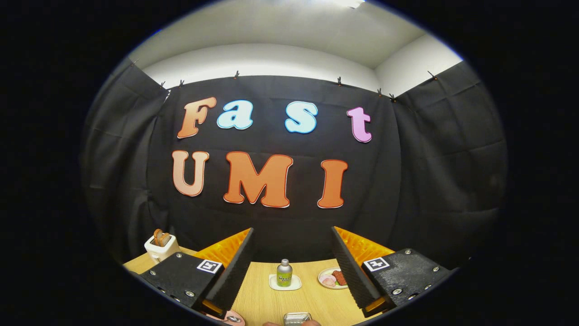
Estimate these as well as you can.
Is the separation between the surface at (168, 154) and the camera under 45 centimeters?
No.
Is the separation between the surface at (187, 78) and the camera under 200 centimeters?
Yes.
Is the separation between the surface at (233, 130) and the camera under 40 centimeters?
No.
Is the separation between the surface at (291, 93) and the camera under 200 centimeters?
Yes.
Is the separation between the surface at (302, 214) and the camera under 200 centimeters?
Yes.
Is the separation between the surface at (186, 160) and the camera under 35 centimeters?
No.
